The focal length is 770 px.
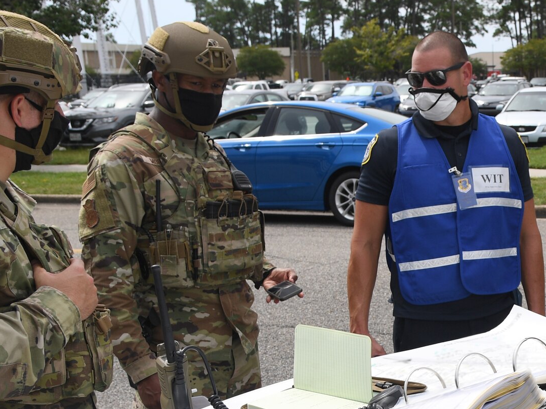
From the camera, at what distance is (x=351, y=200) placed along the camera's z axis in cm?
1005

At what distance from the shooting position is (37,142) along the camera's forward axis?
2158 millimetres

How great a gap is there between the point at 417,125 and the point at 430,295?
68cm

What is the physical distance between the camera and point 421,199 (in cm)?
289

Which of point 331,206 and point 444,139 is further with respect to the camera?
point 331,206

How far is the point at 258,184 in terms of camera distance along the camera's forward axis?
10416mm

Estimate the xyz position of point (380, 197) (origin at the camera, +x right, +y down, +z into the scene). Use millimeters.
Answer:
(417, -26, 2970)

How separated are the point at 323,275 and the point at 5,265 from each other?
569 cm

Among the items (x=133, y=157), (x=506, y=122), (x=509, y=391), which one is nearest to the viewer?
(x=509, y=391)

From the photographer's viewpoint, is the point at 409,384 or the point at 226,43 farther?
the point at 226,43

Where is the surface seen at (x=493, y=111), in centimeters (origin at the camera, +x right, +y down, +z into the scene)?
(748, -315, 2564)

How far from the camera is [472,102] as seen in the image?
313 centimetres

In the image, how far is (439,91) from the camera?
2957mm

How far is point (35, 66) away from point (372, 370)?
1202 mm

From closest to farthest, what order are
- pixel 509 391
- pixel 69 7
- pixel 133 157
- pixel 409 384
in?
1. pixel 509 391
2. pixel 409 384
3. pixel 133 157
4. pixel 69 7

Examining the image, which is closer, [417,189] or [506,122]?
[417,189]

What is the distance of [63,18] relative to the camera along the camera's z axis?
23052mm

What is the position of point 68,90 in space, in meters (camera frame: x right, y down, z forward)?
(-0.55, -0.31, 2.18)

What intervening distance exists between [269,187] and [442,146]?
7512 mm

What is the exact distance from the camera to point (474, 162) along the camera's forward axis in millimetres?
2928

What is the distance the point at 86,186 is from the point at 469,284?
4.68ft

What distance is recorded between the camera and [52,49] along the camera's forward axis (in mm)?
2112

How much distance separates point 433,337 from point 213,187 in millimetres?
1015
